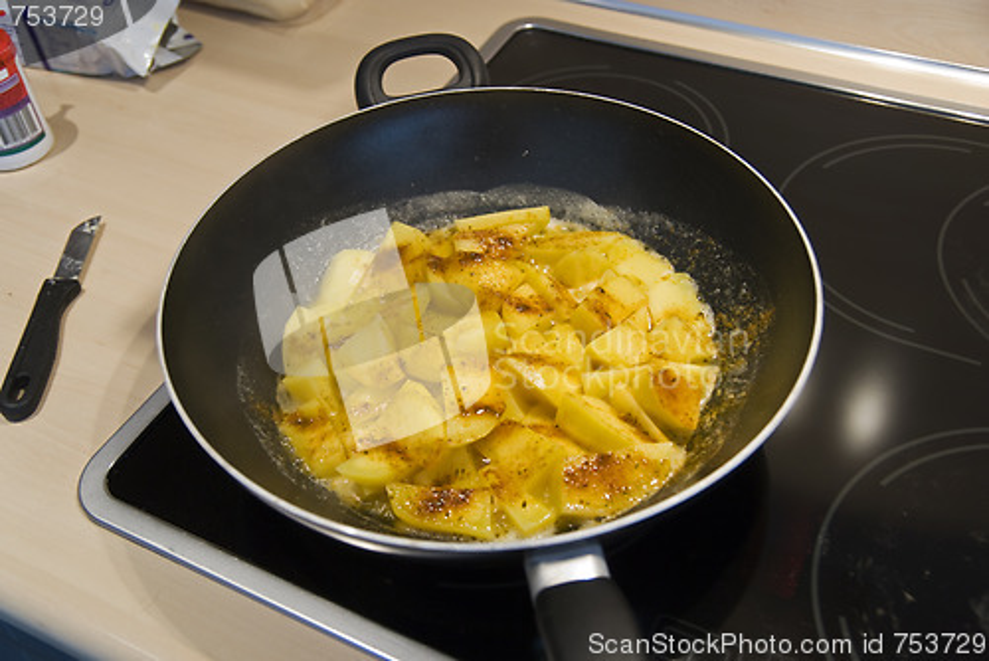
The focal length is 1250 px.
<question>Looking at this photo, what's the depth of the pan rim near <513, 543>?
[a] 28.1 centimetres
[b] 53.0 centimetres</question>
<answer>b</answer>
<question>How much distance separates the camera from the black pan handle near <412, 50>?
[a] 320.0 centimetres
[b] 123.0 centimetres
[c] 76.3 centimetres
[d] 198.4 centimetres</question>
<answer>c</answer>
<question>Not the pixel distance, the real one: how far is the black pan handle near <412, 50> from the pan rim near <513, 543>?
[a] 60.3 centimetres
[b] 35.5 centimetres
[c] 102.4 centimetres</question>
<answer>b</answer>
<question>Find which of pixel <612, 491> and pixel <420, 321> lies farther from the camera.
[a] pixel <420, 321>
[b] pixel <612, 491></question>
<answer>a</answer>
